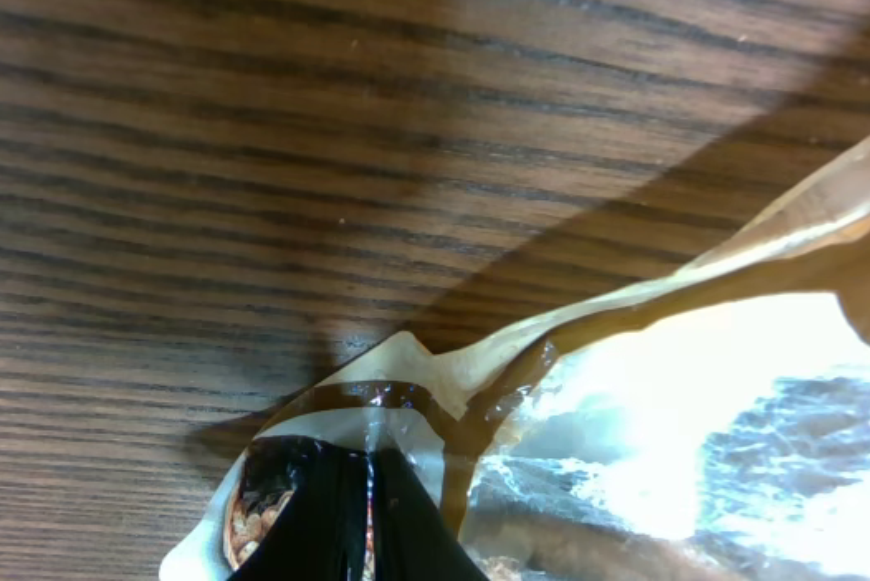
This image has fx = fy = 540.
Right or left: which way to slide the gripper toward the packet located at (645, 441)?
right
